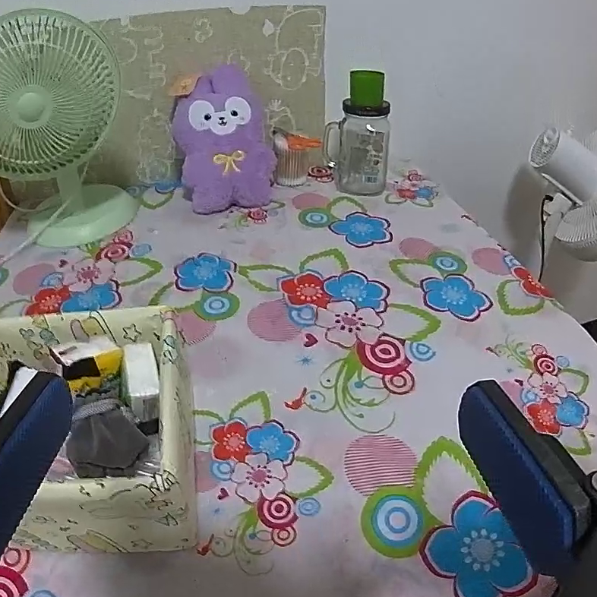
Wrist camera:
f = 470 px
**Could you figure out which of the green lid near (x=364, y=80) and the pale yellow fabric box near (x=115, y=512) is farther away?**
green lid

**need width of the purple plush toy near (x=217, y=121)
[inches] Round it.**
5

**If you measured from the camera, would the purple plush toy near (x=217, y=121) or the green desk fan near (x=31, y=94) be closer?**
green desk fan

